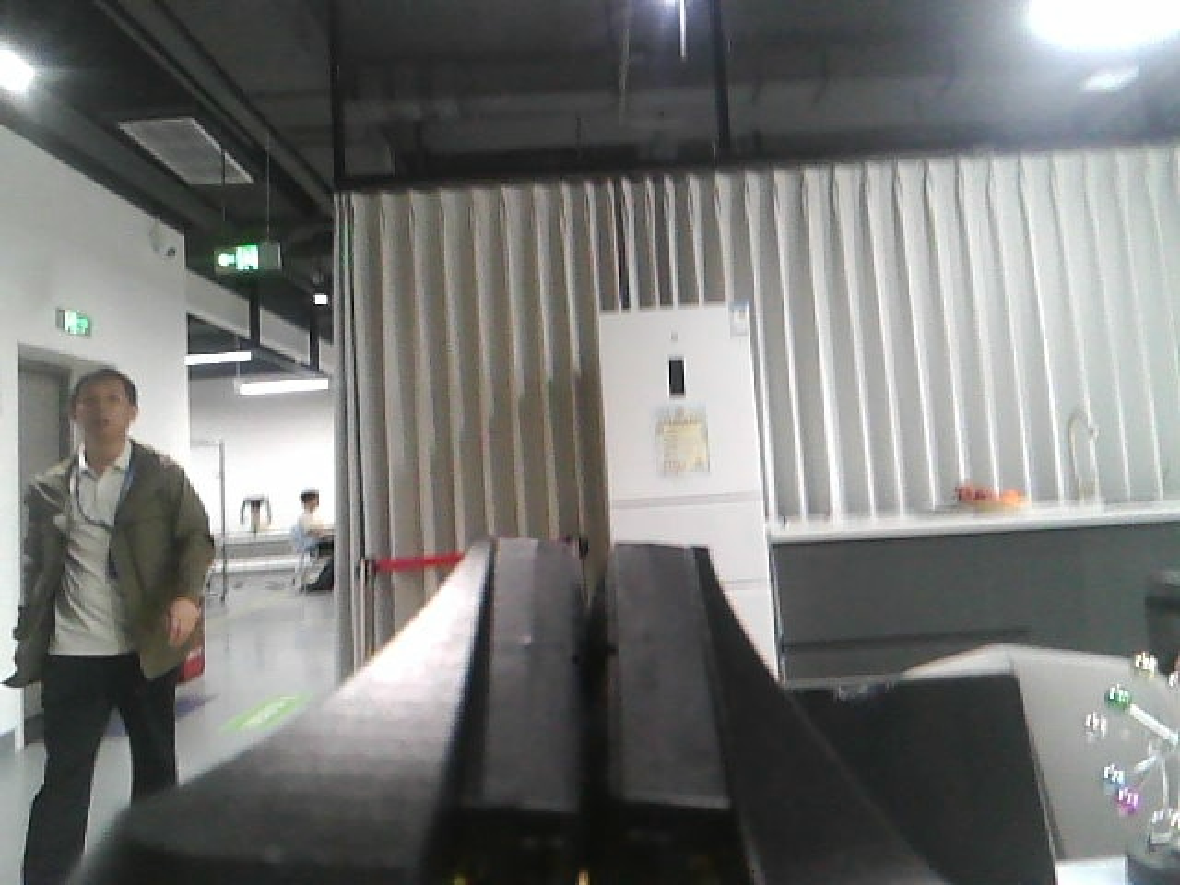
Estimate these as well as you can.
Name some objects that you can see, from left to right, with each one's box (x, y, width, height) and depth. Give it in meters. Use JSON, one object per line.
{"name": "white refrigerator", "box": [599, 304, 179, 373], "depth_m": 3.529}
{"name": "black monitor", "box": [791, 675, 264, 210], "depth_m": 0.856}

